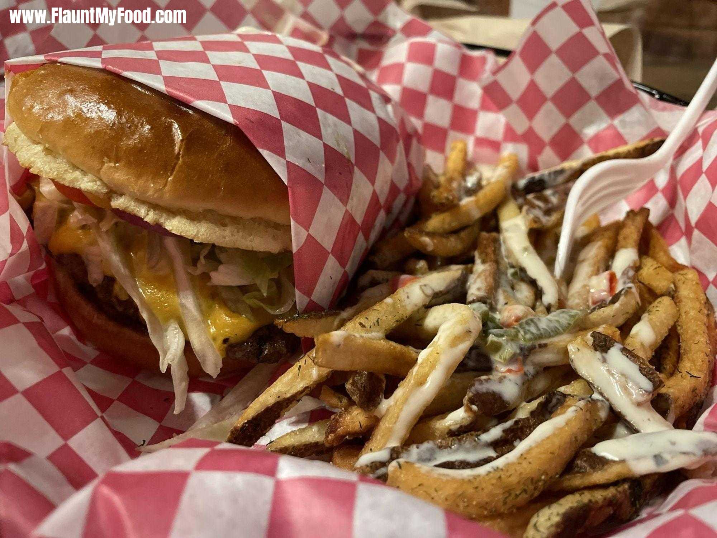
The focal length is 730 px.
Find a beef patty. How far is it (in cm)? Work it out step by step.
Position in the image: (132, 318)
Opposite edges: (54, 258), (286, 355)
Size in pixels = √((286 - 54)² + (355 - 258)²) = 251 px
Physical size ≈ 8.5 cm
Depth = focal length × physical size / size in pixels = 730 × 8.5 / 251 = 24.7 cm
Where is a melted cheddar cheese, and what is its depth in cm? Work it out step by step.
Position in the image: (163, 288)
Opposite edges: (56, 228), (251, 333)
Size in pixels = √((251 - 56)² + (333 - 228)²) = 221 px
Physical size ≈ 7.3 cm
Depth = focal length × physical size / size in pixels = 730 × 7.3 / 221 = 24.1 cm
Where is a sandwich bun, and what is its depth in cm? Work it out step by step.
Position in the image: (147, 156)
Opposite edges: (10, 91), (287, 221)
Size in pixels = √((287 - 10)² + (221 - 91)²) = 306 px
Physical size ≈ 9.2 cm
Depth = focal length × physical size / size in pixels = 730 × 9.2 / 306 = 21.9 cm
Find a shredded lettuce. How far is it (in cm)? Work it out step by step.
Position in the image: (155, 326)
Opposite edges: (76, 206), (183, 406)
Size in pixels = √((183 - 76)² + (406 - 206)²) = 227 px
Physical size ≈ 7.4 cm
Depth = focal length × physical size / size in pixels = 730 × 7.4 / 227 = 23.8 cm
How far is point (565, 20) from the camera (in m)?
0.296
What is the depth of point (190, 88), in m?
0.217
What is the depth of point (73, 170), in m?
0.219
